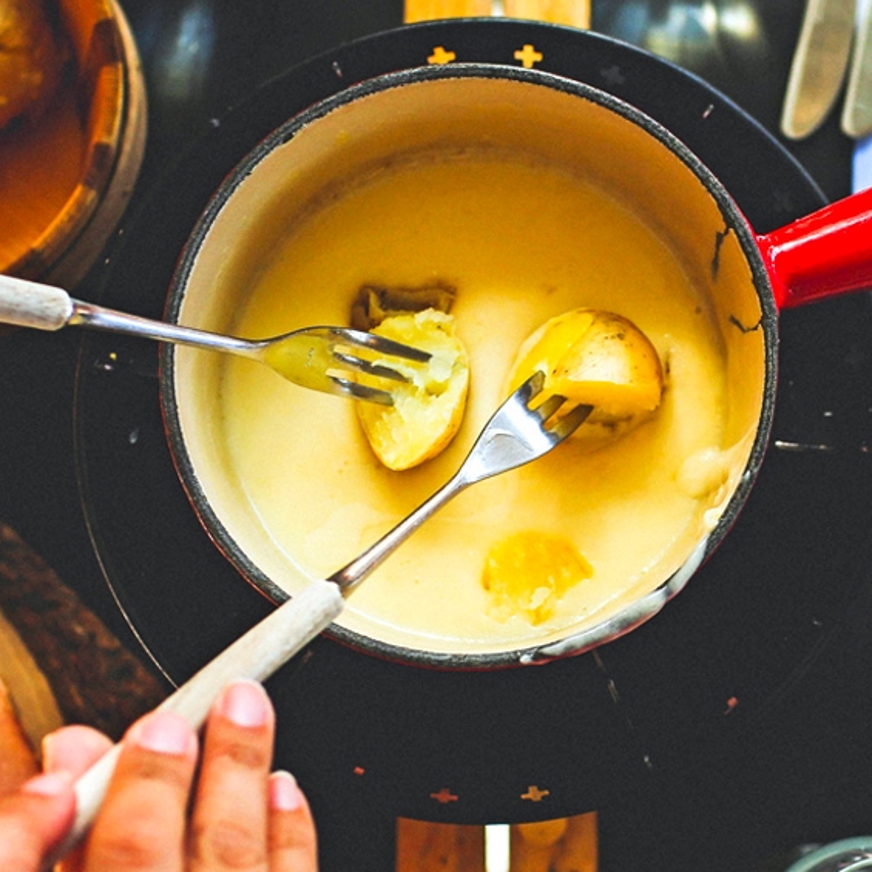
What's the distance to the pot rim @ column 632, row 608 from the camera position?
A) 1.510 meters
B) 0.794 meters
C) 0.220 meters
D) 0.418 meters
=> D
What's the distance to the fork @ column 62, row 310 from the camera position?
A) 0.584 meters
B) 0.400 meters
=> B
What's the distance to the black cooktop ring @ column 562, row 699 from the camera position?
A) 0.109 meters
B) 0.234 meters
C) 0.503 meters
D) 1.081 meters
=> C
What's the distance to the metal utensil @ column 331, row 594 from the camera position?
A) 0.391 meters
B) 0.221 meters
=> A
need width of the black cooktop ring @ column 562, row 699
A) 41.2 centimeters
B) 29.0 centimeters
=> B
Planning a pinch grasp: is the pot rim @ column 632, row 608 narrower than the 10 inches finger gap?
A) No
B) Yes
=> B
